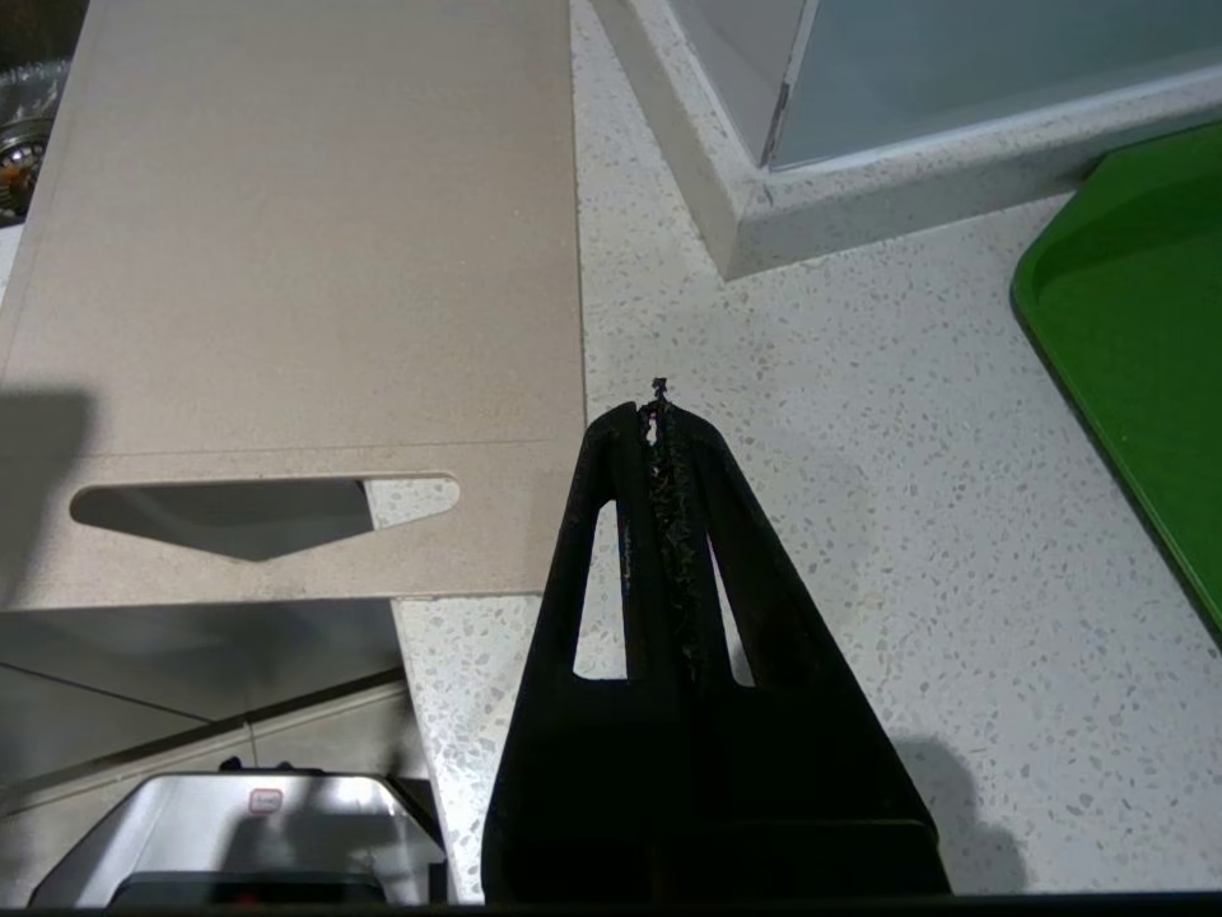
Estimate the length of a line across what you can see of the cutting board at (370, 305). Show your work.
True span ~ 25.1 cm
Endpoints: (3, 305), (578, 305)
Span in pixels = 578 - 3 = 575 px
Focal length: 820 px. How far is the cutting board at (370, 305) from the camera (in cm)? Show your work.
Depth = focal length * true span / span in pixels = 820 * 25.1 / 575 = 35.8 cm
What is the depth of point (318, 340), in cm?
34.4
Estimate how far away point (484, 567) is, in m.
0.30
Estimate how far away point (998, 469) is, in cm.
31.4
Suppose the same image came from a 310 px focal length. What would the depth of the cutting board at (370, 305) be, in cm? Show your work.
Depth = focal length * true span / span in pixels = 310 * 25.1 / 575 = 13.5 cm
